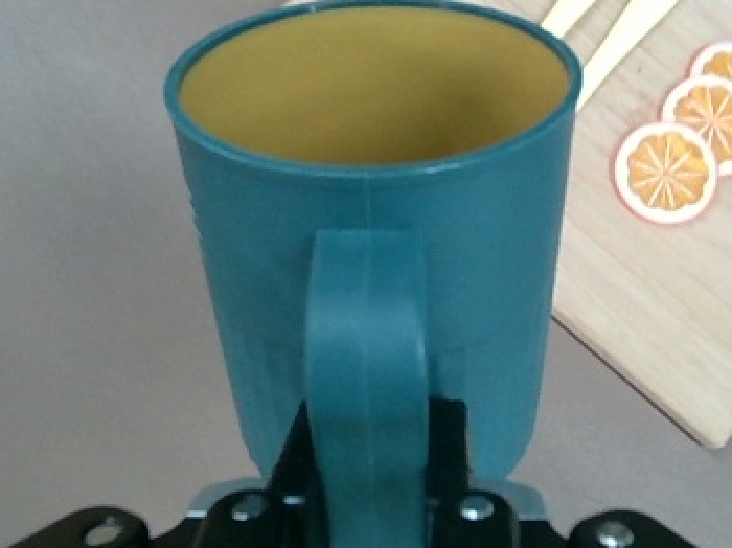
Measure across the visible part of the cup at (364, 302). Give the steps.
Actual size ≈ 7.1 cm
Edge pixels: (221, 335), (555, 259)
Size in the image = √((555 - 221)² + (335 - 259)²) = 343 px
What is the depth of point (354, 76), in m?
0.19
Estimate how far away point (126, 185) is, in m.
0.42
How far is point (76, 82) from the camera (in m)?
0.44
